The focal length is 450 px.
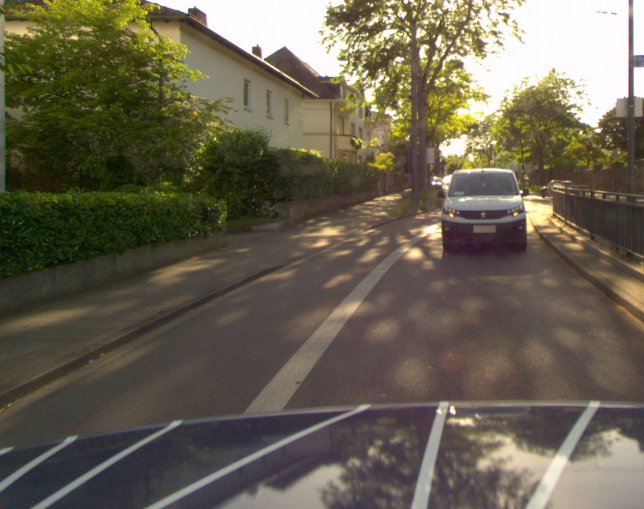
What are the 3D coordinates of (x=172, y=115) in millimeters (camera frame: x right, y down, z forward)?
(-5121, -5081, 17531)

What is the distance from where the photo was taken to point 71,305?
6882 millimetres

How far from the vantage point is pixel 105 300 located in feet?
23.2

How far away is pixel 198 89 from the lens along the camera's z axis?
18.5 m

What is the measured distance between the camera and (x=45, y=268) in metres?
6.45

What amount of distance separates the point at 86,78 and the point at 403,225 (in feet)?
33.9

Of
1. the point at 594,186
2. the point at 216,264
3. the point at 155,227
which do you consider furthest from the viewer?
the point at 594,186

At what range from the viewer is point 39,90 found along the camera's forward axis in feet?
47.6

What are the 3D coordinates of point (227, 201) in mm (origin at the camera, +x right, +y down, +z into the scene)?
(-2626, -1654, 14610)

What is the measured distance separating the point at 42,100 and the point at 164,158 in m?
3.78

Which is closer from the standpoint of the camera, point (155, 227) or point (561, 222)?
point (155, 227)

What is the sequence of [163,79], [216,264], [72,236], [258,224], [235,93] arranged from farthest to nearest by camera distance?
1. [235,93]
2. [163,79]
3. [258,224]
4. [216,264]
5. [72,236]

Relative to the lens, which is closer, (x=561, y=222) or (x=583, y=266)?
(x=583, y=266)

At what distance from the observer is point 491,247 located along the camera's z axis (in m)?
9.78

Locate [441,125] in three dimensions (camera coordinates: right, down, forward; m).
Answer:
(11.50, -12.39, 40.77)

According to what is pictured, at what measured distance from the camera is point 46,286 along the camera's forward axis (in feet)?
21.5

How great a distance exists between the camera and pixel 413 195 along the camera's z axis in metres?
23.1

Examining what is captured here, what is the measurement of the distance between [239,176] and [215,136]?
3.39 m

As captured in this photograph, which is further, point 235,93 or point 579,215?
point 235,93

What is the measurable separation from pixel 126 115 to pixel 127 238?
33.6 feet

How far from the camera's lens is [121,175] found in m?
15.5

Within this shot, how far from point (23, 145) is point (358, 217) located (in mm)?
11284

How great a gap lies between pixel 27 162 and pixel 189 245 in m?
10.2
